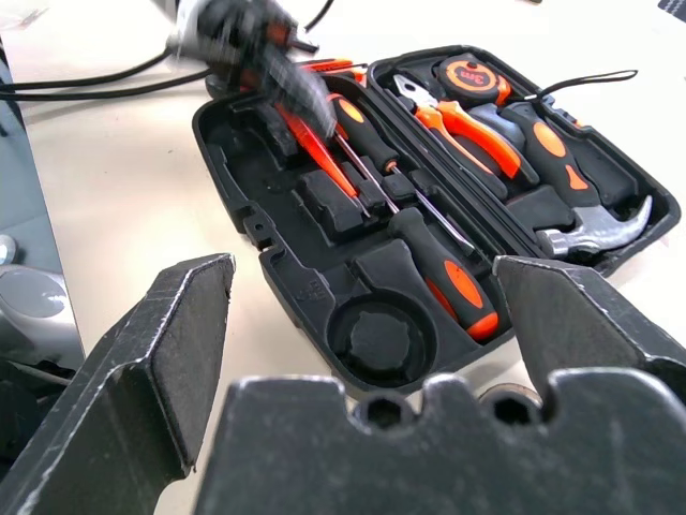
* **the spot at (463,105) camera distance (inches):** 13.4
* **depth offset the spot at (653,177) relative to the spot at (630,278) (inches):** 1.5
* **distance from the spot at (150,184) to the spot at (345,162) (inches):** 5.1
